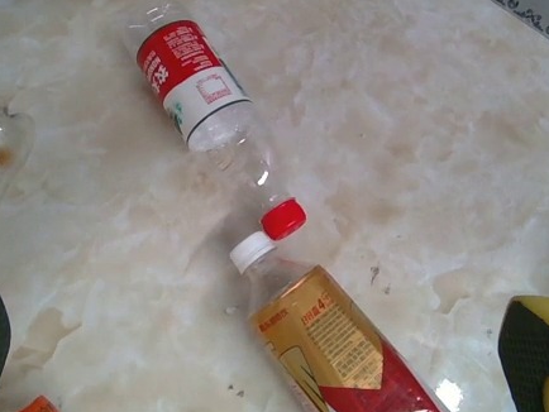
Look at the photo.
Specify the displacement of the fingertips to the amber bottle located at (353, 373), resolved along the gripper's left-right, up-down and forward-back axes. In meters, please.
The fingertips need to go 0.060 metres right, 0.184 metres down and 0.133 metres forward.
